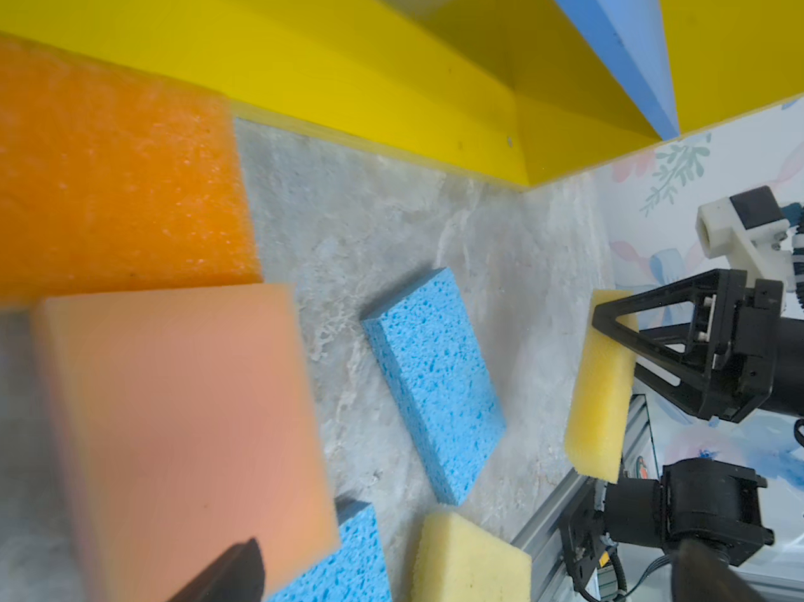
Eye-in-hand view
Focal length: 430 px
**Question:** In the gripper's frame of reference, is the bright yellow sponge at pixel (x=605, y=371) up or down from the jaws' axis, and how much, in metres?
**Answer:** 0.069 m down.

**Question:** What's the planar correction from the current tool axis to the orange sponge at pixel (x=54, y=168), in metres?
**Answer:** 0.114 m left; 0.070 m up.

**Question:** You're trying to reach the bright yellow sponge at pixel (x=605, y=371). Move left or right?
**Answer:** Right.

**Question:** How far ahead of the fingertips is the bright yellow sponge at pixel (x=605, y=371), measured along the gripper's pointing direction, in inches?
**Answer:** 7.0 in.

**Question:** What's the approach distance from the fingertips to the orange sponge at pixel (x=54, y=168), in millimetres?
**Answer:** 65 mm.

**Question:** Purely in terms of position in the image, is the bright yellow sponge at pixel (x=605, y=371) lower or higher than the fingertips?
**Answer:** Higher.

